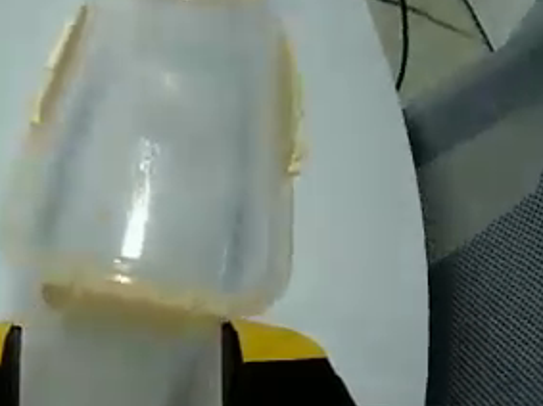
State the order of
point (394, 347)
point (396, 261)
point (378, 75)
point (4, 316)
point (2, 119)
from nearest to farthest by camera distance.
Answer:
1. point (4, 316)
2. point (2, 119)
3. point (394, 347)
4. point (396, 261)
5. point (378, 75)

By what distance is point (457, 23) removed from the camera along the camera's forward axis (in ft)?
7.433

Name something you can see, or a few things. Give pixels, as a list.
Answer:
- grey mesh chair (536,246)
- clear plastic container (152,142)

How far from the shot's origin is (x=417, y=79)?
181.3cm

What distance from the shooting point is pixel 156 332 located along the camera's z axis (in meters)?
0.188

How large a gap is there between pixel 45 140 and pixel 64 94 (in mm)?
37

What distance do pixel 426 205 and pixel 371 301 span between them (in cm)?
12.0

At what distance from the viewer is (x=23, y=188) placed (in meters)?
0.190

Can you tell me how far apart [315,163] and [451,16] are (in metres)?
2.602

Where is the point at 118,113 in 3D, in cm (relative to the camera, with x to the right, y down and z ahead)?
(-9.3, -5.4, 23.1)

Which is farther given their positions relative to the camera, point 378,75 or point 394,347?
point 378,75

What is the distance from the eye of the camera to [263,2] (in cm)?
33.1

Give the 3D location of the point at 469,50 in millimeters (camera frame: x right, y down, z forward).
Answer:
(1276, -817, 2151)

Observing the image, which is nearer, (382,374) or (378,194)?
(382,374)

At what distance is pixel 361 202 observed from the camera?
0.880 feet

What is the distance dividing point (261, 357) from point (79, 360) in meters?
0.115

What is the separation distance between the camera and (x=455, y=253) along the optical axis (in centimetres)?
29.4

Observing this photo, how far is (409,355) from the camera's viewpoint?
233 millimetres
